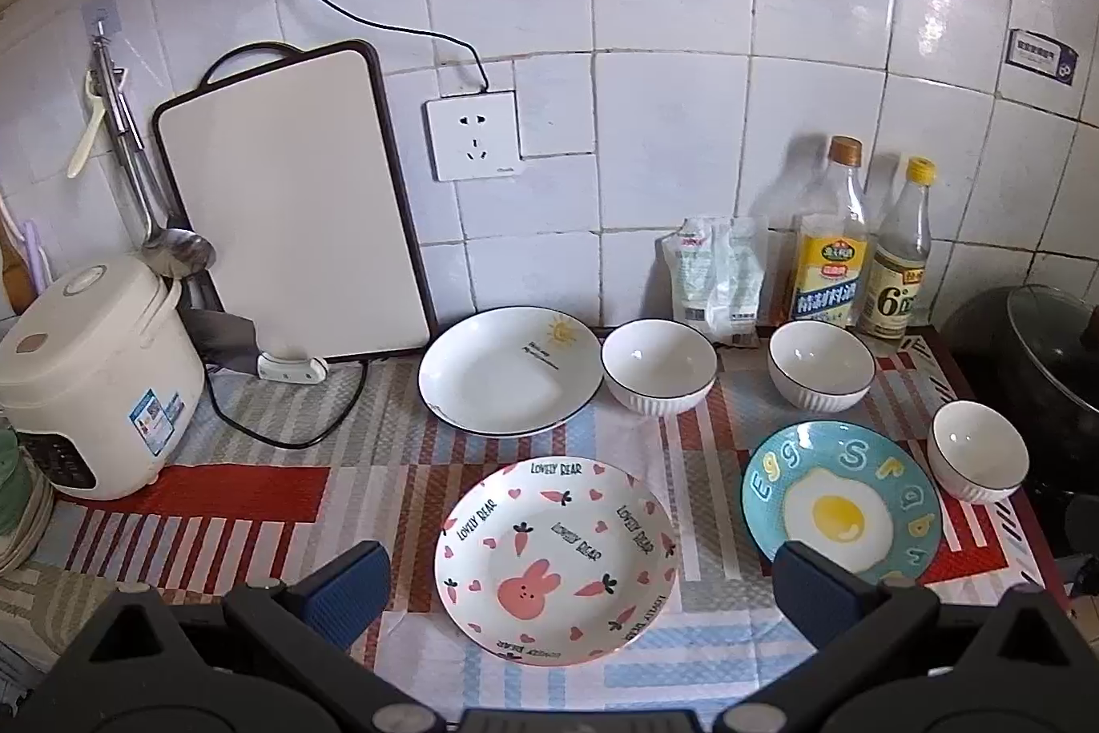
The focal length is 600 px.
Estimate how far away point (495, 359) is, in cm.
68.7
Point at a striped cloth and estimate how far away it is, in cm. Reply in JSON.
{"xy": [237, 507], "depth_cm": 55.9}
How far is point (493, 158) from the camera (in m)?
0.57
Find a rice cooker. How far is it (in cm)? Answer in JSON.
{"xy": [98, 373], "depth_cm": 46.8}
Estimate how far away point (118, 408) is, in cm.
49.9
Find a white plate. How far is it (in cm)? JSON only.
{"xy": [509, 370], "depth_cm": 67.4}
